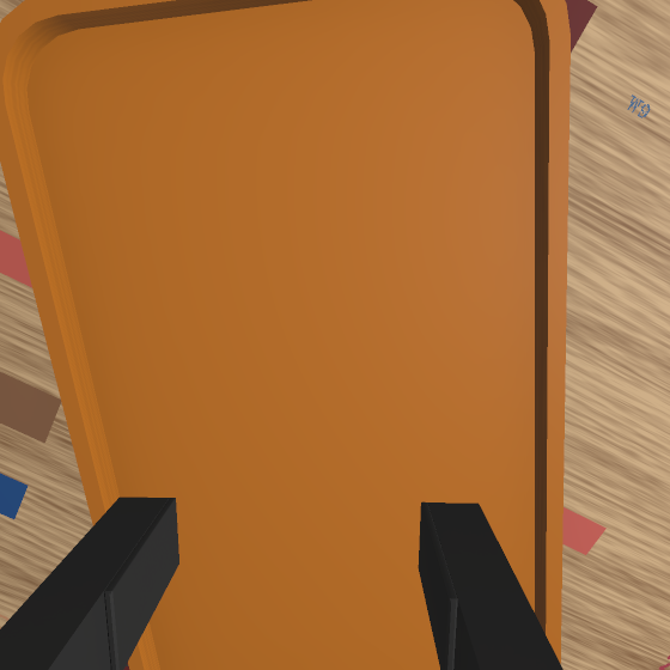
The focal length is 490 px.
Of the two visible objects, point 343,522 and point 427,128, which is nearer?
point 427,128

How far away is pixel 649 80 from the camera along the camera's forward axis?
6.39 inches

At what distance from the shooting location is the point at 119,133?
0.167 m

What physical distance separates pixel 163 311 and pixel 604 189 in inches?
6.47

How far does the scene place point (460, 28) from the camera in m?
0.157

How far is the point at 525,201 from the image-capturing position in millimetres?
170

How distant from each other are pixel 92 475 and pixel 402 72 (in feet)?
0.600

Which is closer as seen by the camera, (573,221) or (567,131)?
(567,131)

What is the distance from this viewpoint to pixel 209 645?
220 millimetres

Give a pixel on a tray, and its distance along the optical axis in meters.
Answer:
(302, 298), 0.180 meters

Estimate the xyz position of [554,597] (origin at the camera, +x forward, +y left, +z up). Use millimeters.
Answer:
(196, -88, -105)

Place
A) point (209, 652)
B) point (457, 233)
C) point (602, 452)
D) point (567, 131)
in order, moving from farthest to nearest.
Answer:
point (209, 652) > point (602, 452) > point (457, 233) > point (567, 131)

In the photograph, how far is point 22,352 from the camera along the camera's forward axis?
0.626 ft

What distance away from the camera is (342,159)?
0.168m

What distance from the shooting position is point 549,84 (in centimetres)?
15.0

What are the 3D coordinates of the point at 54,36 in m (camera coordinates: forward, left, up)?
(0.159, 0.091, 0.097)

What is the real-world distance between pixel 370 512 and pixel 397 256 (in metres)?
0.105

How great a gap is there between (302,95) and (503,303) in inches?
3.97
